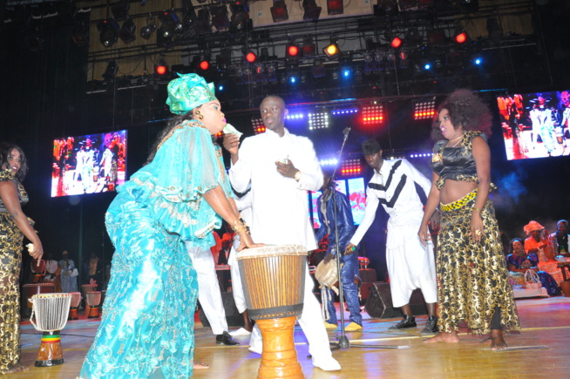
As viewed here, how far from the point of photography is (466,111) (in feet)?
13.6

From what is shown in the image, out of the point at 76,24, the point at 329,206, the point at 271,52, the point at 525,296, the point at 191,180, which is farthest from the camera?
the point at 271,52

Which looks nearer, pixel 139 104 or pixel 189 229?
pixel 189 229

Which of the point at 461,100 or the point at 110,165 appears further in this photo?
the point at 110,165

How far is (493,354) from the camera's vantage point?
3.37 m

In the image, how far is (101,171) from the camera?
46.3ft

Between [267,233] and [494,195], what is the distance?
12589 millimetres

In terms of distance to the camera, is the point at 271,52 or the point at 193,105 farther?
the point at 271,52

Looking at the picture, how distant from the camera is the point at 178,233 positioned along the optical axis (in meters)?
2.47

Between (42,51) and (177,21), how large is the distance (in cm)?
667

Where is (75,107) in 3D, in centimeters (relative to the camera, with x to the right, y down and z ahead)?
(-723, -283, 1502)

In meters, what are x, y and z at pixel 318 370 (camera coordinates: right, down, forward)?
(0.24, 1.29, 3.10)

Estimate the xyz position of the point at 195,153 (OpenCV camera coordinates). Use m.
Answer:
(-0.51, -0.20, 2.49)

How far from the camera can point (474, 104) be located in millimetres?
4145

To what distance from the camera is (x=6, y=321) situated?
3.78m

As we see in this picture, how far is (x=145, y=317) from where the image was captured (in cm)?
230

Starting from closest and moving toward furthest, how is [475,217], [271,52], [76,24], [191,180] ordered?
[191,180] < [475,217] < [76,24] < [271,52]

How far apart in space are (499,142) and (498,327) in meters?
11.1

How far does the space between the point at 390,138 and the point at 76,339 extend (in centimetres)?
1033

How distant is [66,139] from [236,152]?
42.5ft

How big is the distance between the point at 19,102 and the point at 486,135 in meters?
16.1

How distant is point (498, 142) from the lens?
1330 centimetres

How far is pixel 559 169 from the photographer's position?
13336mm
